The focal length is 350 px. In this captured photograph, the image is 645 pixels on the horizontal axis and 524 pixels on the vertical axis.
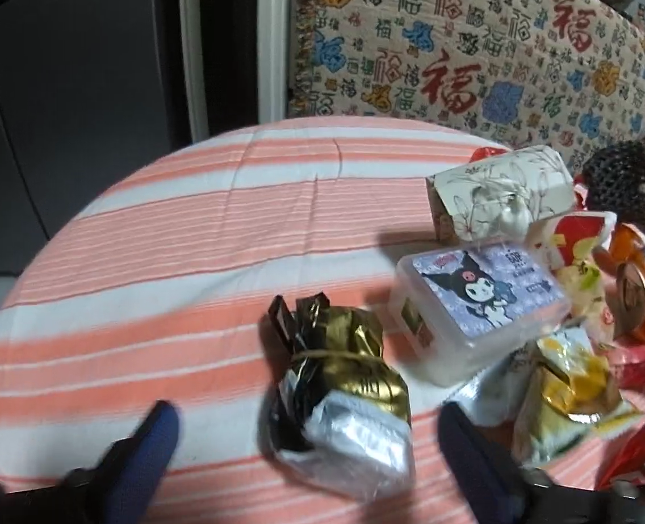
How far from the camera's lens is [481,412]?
137 millimetres

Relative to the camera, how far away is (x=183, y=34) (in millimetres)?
459

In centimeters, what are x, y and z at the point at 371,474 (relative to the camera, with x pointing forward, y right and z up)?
(9.5, 1.6, -6.6)

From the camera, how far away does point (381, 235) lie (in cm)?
22.7

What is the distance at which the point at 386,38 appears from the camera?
1.742 feet

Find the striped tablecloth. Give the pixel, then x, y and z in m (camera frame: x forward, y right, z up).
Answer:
(174, 251), at (0.201, -0.090, 0.008)

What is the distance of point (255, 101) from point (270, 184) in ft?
1.222

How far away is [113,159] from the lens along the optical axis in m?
0.601

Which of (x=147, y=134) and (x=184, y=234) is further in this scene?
(x=147, y=134)

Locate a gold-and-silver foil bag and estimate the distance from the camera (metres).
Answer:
(343, 405), 0.102 metres

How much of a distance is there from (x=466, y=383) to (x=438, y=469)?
0.149 feet

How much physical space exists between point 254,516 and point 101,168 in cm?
73.3

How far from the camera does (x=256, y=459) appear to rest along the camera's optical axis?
4.61 inches

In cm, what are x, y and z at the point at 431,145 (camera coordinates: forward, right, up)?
(36.0, 11.9, 13.1)

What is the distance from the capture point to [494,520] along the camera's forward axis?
6.0 cm

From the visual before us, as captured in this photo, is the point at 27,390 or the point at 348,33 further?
the point at 348,33

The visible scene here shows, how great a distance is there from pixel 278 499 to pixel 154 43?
64.5 cm

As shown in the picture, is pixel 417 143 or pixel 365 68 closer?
pixel 417 143

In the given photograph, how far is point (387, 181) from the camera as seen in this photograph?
282 millimetres
